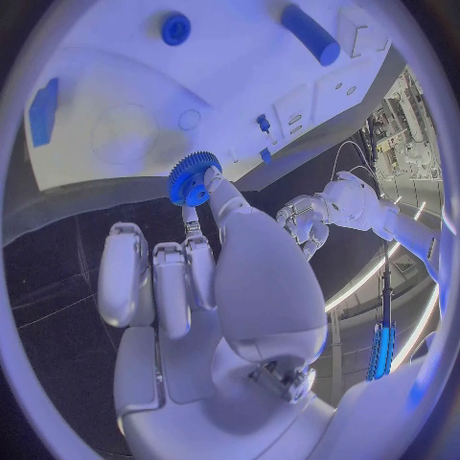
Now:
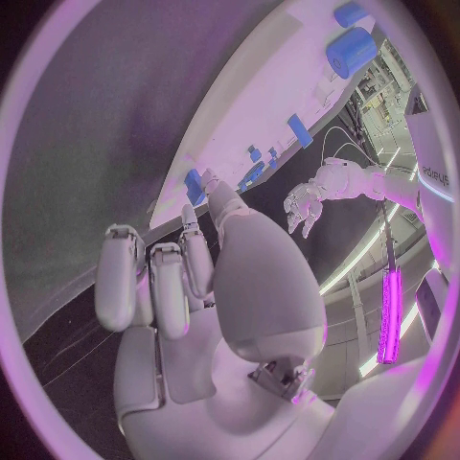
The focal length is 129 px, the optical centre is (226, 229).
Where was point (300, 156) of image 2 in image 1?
[302, 172]
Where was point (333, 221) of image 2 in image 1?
[325, 254]
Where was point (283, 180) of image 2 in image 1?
[279, 195]
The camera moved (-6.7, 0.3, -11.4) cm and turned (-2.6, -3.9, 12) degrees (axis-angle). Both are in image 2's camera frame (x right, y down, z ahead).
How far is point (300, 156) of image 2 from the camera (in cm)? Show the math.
Match in image 1: (302, 172)
Lens distortion: too large to triangulate
Depth ≈ 68.4 cm
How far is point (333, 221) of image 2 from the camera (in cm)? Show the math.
Match in image 1: (325, 254)
Lens distortion: too large to triangulate
Depth ≈ 99.5 cm
